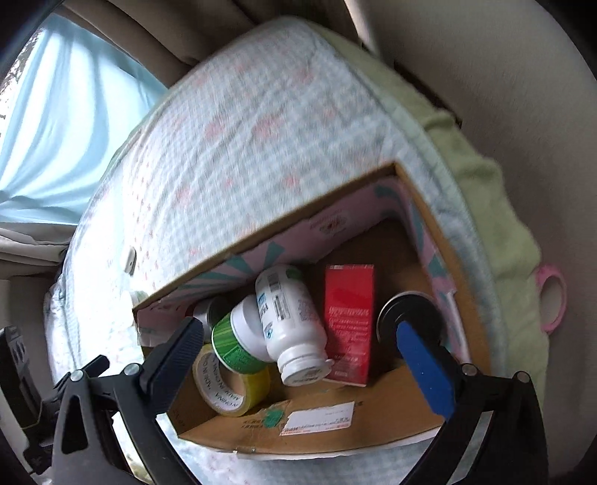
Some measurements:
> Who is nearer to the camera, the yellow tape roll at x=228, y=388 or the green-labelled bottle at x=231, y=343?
the green-labelled bottle
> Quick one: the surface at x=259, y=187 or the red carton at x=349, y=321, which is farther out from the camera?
The surface at x=259, y=187 is further away.
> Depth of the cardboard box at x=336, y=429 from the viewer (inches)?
5.3 inches, roughly.
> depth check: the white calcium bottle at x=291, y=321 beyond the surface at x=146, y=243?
no
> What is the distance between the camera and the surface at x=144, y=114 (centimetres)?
About 63.8 centimetres from the camera.
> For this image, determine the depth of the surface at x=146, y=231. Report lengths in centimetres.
That's 37.0 centimetres.
